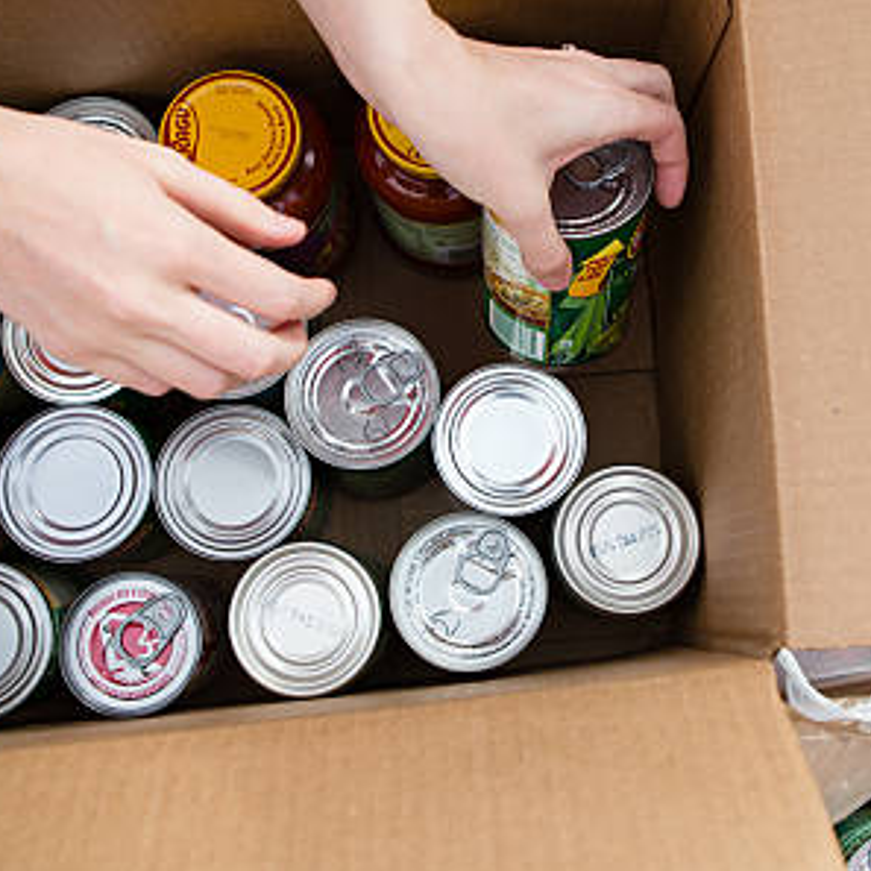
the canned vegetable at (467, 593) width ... 6.9 cm
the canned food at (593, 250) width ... 7.2 cm
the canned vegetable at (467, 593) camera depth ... 58.1 cm
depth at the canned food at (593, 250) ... 57.1 cm
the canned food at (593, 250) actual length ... 10.7 cm
